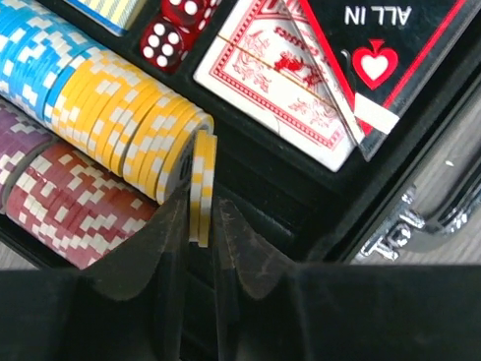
Q: Quick one: fingertip distance to the case handle located at (409, 232)?
Options: 5.2 centimeters | 7.7 centimeters
A: 7.7 centimeters
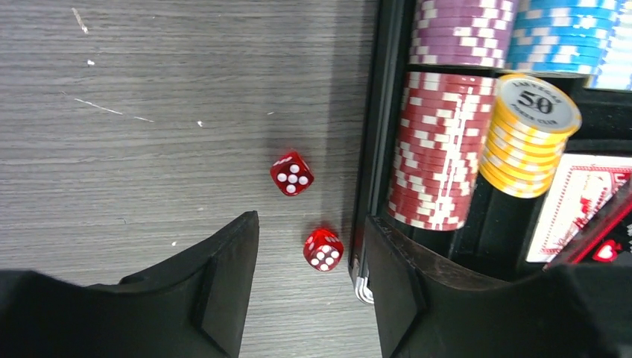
Q: Quick one: fingertip distance to the red die located at (293, 177)?
Options: 3.2 centimeters | 6.2 centimeters
A: 3.2 centimeters
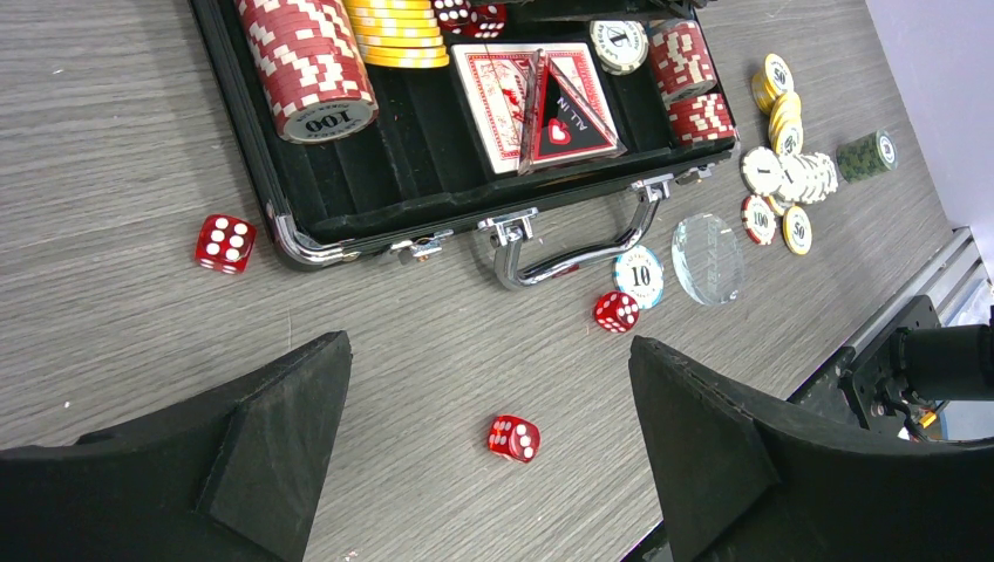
Q: Quick one: fingertip distance to the red die located at (225, 240)?
Options: 18.8 centimeters | 10.6 centimeters
A: 10.6 centimeters
